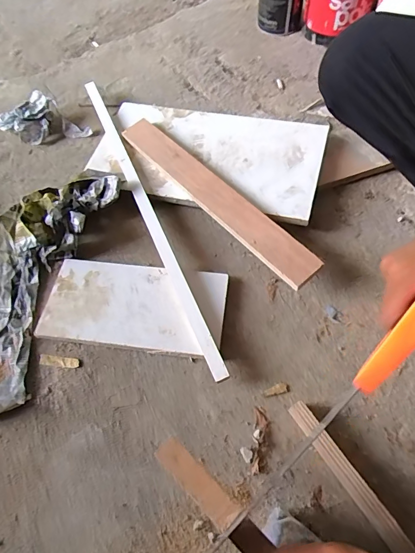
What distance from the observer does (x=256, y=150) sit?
2.256 ft

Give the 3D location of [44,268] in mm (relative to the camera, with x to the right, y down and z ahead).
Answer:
(-269, -13, 618)

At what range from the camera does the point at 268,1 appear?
2.941 feet

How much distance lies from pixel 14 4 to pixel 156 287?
1.097m

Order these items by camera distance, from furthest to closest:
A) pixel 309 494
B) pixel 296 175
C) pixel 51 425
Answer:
1. pixel 296 175
2. pixel 51 425
3. pixel 309 494

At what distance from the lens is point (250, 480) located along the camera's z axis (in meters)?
0.461

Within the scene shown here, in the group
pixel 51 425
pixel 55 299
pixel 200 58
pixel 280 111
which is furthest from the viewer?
pixel 200 58

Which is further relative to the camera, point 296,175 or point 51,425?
point 296,175

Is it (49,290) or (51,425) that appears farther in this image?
(49,290)

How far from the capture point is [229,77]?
877mm

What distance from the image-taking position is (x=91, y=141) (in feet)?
2.558

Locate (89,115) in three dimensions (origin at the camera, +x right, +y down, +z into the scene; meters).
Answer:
(-0.255, -0.348, 0.814)

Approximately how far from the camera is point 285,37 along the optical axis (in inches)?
37.96

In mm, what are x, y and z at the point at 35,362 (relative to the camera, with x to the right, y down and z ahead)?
(-251, 125, 546)

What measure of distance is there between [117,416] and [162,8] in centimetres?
116.0

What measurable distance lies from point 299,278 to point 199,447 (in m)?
0.266

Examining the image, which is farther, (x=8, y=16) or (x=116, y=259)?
(x=8, y=16)

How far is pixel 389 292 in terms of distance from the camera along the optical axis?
0.281 m

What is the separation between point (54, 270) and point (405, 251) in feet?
1.724

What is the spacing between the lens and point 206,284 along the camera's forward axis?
0.589 meters

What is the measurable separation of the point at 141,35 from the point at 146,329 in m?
0.824

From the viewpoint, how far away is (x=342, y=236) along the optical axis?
0.637 metres

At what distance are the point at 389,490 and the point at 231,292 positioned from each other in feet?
1.064
